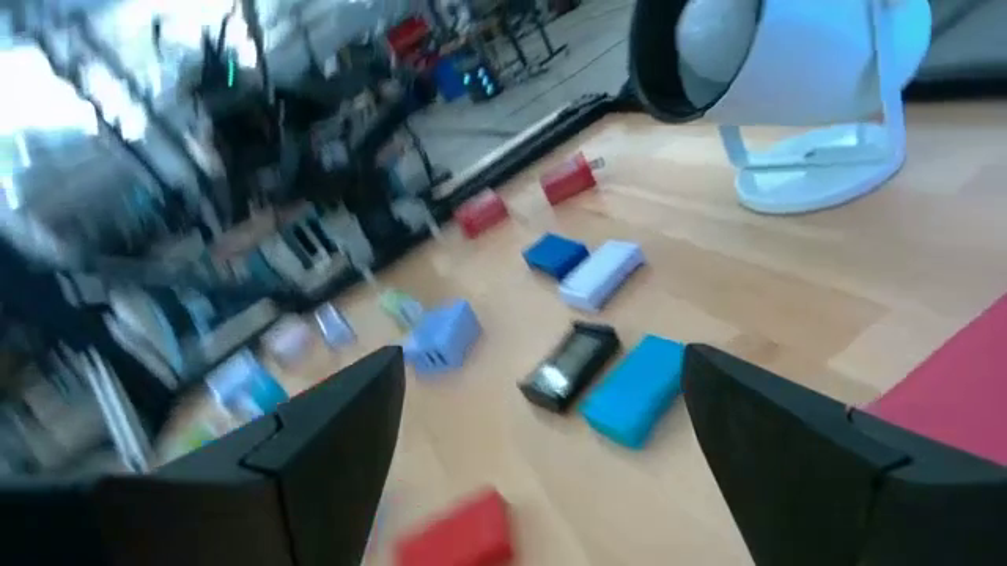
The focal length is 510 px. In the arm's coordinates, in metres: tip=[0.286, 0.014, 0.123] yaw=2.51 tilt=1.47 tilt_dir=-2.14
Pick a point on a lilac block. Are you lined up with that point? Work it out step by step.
Lilac block: at (438, 343)
Where the gripper would land if lowered straight down: below the picture
Offset right in the picture ~ -0.134 m
Offset up in the picture ~ 0.239 m
Picture right, in the arm's axes = (cos(yaw), sin(yaw)) = (cos(2.51), sin(2.51)) = (-0.807, 0.590)
Picture up, in the arm's axes = (-sin(yaw), cos(yaw)) = (-0.590, -0.807)
Move = offset right * picture right + offset up * picture up = -0.134 * (-0.807, 0.590) + 0.239 * (-0.590, -0.807) = (-0.033, -0.272) m
New position = tip + move = (0.286, 0.014) + (-0.033, -0.272) = (0.253, -0.258) m
Length of the move = sqrt((-0.033)**2 + (-0.272)**2) = 0.274 m
Lined up (within 0.02 m)? 0.274 >= 0.02, so no
